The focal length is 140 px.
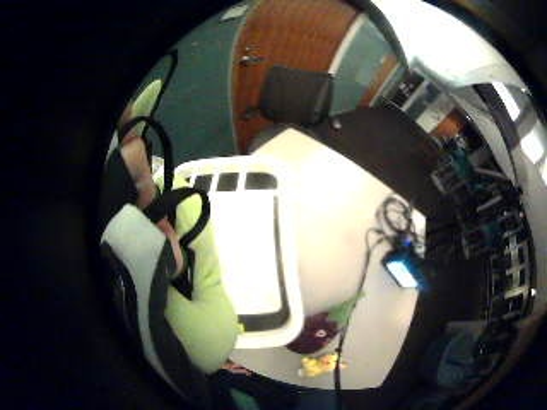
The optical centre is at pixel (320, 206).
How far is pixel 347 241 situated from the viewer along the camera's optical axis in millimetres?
402

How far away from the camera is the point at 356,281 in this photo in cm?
36.1

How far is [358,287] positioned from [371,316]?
115 millimetres

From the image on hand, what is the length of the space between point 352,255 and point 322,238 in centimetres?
10.6

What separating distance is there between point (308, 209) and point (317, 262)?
0.495 ft

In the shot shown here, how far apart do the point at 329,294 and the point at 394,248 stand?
0.859ft

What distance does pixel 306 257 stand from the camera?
0.34 metres

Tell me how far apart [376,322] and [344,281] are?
193 millimetres

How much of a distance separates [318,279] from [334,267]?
0.05m

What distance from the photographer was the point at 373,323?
1.013 feet

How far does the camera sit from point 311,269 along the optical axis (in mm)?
334

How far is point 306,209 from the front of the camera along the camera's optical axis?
0.40m

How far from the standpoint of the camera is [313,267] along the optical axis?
1.104 ft

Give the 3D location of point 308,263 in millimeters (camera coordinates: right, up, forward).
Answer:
(-31, -145, 336)

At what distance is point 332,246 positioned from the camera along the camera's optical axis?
37.9cm

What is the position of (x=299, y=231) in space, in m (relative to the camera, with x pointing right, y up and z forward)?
(-0.055, -0.066, 0.367)

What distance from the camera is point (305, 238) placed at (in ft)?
1.19

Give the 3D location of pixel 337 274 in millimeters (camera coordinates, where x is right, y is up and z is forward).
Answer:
(45, -183, 350)
